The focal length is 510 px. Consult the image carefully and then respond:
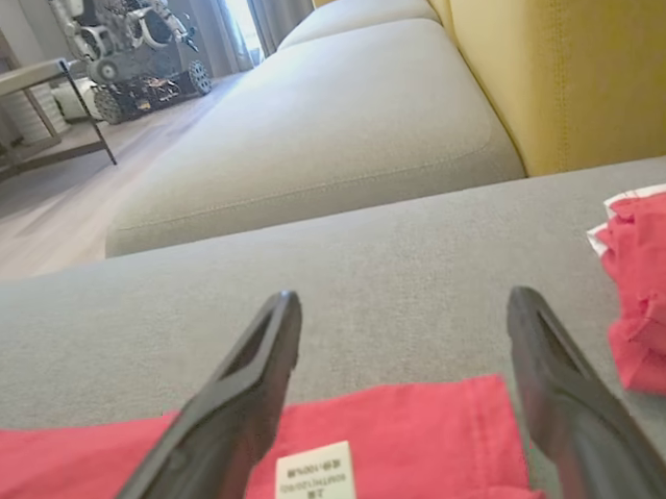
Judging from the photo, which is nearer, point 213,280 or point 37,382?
point 37,382

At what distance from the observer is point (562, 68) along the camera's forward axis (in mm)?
496

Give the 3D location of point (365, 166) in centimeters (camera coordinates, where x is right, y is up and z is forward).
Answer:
(4.0, 10.2, 63.1)

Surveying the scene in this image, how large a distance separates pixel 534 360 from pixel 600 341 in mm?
169

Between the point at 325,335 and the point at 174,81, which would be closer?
the point at 325,335

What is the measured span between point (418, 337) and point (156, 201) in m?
0.532

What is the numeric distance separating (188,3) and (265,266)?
3749 millimetres

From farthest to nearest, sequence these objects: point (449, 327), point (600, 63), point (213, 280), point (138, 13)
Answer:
point (138, 13) > point (600, 63) > point (213, 280) > point (449, 327)

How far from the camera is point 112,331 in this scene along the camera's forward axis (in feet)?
1.201

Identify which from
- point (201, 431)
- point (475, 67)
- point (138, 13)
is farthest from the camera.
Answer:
point (138, 13)

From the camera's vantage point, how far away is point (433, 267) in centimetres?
32.0

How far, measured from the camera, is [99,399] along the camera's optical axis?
0.304 metres

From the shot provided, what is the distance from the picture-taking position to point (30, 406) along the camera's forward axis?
1.046 feet

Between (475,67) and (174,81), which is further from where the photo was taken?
(174,81)

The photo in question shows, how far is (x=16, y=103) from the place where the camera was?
3.074 metres

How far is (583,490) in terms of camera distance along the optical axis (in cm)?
6.6

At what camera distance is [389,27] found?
1.409 m

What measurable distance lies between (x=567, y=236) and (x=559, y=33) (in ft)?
0.896

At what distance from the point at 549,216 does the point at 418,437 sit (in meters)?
0.208

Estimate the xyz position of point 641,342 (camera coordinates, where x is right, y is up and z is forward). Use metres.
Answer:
(0.117, -0.035, 0.181)

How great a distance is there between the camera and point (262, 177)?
2.200 feet

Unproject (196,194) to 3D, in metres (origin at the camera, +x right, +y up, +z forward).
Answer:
(-0.173, 0.070, 0.688)

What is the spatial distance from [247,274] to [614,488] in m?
0.337
